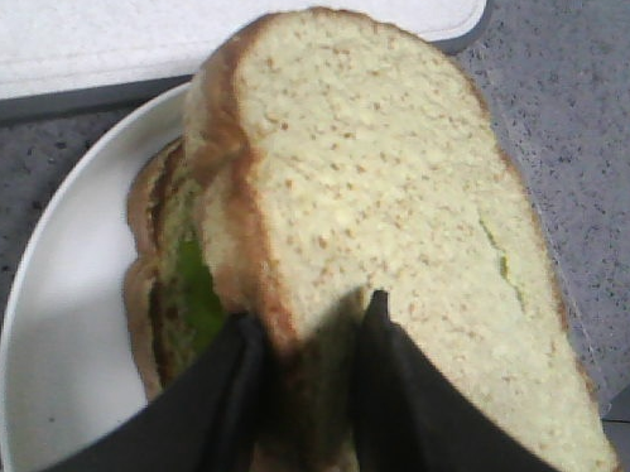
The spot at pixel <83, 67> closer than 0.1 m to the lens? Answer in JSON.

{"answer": false}

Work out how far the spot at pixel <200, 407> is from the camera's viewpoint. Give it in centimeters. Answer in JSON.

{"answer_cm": 8.4}

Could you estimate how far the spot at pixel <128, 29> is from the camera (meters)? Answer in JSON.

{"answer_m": 0.188}

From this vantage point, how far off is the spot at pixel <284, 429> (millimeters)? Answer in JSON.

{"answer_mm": 114}

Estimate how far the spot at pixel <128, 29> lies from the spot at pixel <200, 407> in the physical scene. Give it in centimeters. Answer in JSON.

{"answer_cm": 14.0}

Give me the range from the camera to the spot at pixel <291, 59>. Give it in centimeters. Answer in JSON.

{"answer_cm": 14.1}

